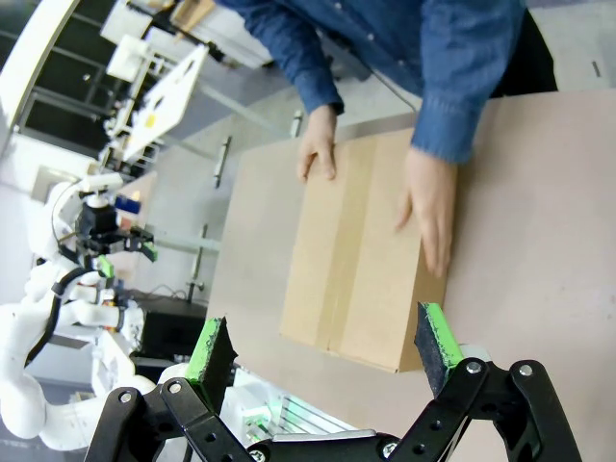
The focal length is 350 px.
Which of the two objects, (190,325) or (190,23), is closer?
(190,325)

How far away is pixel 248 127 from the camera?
2.72 m

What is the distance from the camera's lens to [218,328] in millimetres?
133

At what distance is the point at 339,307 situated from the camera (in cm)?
52.3

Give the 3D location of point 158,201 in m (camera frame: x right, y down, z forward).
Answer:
(-1.758, -0.426, 3.853)

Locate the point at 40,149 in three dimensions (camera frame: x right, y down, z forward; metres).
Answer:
(-3.926, -1.297, 3.988)

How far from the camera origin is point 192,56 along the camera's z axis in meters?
1.93

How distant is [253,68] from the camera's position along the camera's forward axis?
10.315 ft

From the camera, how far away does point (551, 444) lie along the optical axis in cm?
6.1

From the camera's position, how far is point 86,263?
0.51 m

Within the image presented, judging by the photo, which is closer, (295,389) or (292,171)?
(295,389)

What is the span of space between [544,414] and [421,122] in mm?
400

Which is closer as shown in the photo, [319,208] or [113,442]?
[113,442]

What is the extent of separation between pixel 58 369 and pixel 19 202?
244.2 centimetres

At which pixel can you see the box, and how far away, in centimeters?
(362,255), 51.6 centimeters

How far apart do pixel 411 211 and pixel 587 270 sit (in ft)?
0.86

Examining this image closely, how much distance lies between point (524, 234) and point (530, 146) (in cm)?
13.7

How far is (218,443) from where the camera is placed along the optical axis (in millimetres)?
75
